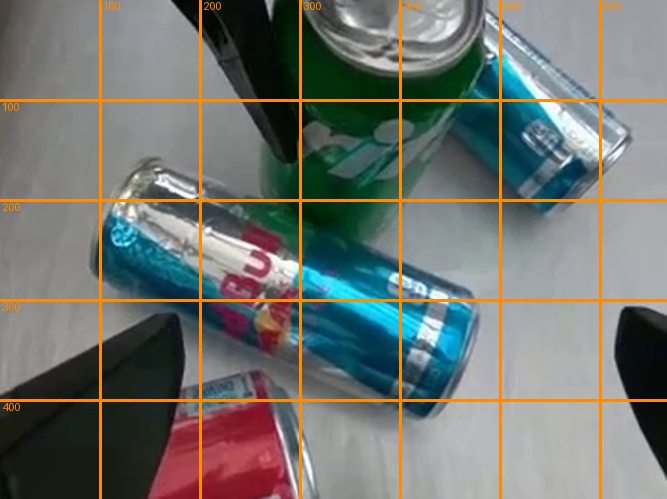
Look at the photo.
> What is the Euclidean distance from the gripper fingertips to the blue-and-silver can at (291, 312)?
0.099 meters
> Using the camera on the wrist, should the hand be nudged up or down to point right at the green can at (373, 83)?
up
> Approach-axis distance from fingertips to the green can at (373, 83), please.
0.071 meters
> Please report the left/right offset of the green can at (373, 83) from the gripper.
left 0.002 meters
